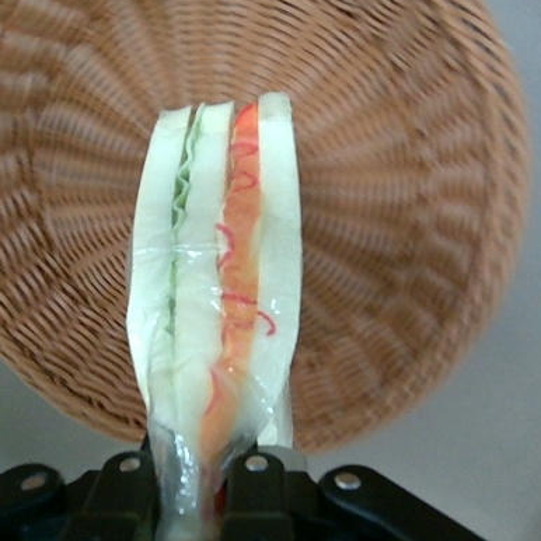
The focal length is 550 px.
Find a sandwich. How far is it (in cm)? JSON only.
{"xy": [217, 310], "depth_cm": 14.0}
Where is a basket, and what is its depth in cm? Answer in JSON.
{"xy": [51, 184], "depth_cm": 31.3}
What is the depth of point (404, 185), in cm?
28.8
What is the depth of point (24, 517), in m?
0.101
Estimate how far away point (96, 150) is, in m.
0.306
